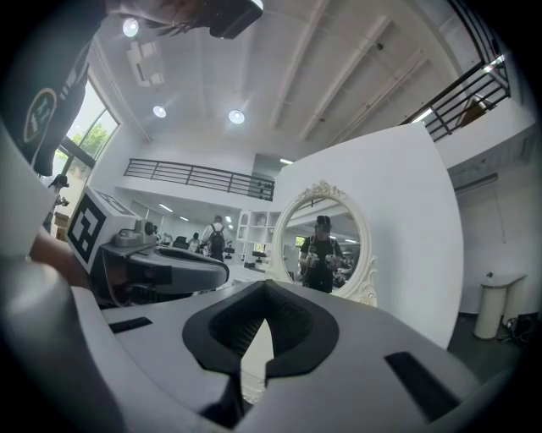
* **viewer distance to the surface at 252,143 (metres):** 4.77
* **the surface at 279,293 z distance from camera (metres):** 0.08
* **Euclidean distance the surface at 349,128 to the surface at 280,292 (metres):** 6.16
